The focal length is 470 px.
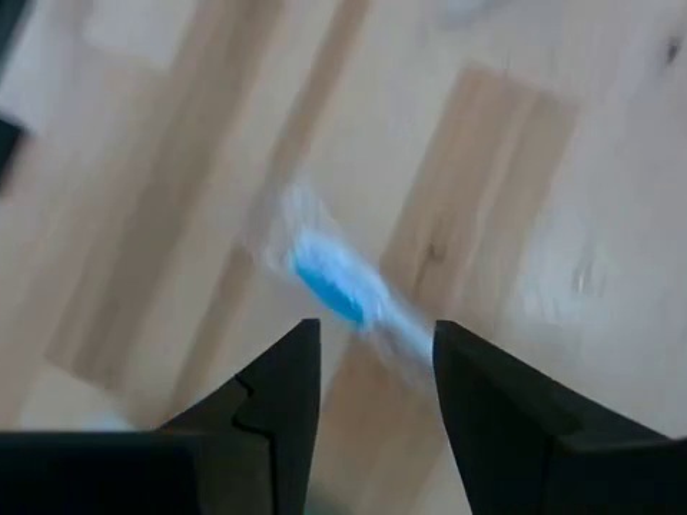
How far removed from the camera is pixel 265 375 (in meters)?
0.076

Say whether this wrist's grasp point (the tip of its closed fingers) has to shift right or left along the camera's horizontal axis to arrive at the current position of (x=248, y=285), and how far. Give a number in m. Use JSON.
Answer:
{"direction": "left", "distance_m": 0.037}

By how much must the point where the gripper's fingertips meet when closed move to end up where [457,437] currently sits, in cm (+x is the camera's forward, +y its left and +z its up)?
(-2.0, -1.4, -1.6)

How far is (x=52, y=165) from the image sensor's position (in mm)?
147

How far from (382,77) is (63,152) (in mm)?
105

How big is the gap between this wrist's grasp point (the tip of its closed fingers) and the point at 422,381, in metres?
0.035

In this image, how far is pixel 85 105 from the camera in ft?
0.484

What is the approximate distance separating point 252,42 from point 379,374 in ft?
0.360

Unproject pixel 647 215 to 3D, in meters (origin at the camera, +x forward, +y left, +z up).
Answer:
(0.135, -0.088, 0.012)

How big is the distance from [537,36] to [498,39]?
11 mm

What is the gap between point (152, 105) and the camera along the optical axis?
0.479 feet

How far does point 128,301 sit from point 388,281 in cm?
8.1

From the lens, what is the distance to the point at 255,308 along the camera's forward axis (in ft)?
0.460

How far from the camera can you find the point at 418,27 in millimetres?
142

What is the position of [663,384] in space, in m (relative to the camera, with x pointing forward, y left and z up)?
(0.132, -0.090, -0.036)

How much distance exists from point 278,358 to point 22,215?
4.60 inches

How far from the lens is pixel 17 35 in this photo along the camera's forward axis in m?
0.150

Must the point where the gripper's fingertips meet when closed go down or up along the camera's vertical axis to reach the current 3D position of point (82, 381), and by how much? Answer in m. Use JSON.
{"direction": "down", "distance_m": 0.020}

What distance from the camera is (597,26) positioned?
0.455ft

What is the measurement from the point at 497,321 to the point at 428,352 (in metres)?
0.022

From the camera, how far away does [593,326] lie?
0.134m

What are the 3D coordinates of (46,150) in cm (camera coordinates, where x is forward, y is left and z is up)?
(14.7, 9.6, 3.5)
